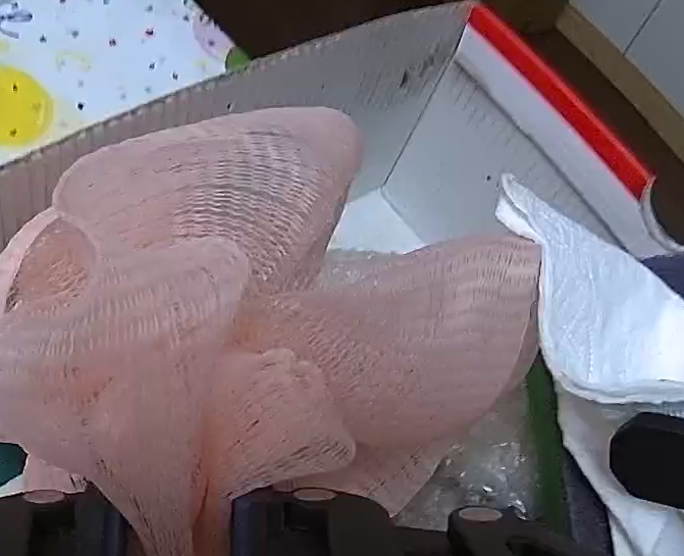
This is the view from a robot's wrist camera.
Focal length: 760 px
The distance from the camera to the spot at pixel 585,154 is 248 millimetres.
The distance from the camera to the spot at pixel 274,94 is 219 millimetres.
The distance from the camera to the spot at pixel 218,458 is 120 millimetres.
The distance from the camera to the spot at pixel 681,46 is 1623 millimetres.
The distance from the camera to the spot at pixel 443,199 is 312 millimetres.
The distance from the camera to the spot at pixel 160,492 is 114 millimetres.
